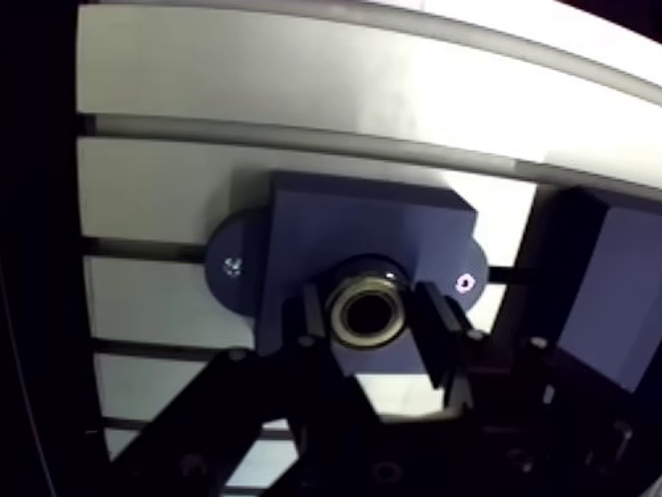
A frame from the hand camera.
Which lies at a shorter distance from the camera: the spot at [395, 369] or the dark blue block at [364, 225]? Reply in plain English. The dark blue block at [364, 225].
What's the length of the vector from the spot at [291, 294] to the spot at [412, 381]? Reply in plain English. Roughly 9.7 centimeters.
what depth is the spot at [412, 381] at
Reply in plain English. Its depth is about 24.4 centimeters.
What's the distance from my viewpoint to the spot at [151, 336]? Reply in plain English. Approximately 21.0 centimeters.
